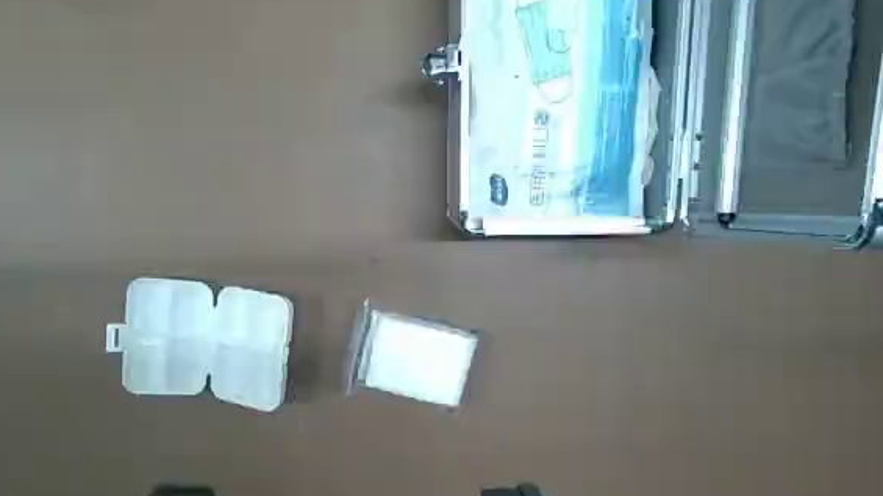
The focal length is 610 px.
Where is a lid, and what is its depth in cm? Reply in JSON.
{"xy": [180, 341], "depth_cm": 56.6}
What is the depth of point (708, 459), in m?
0.600
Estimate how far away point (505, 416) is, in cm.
59.3
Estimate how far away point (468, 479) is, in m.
0.604
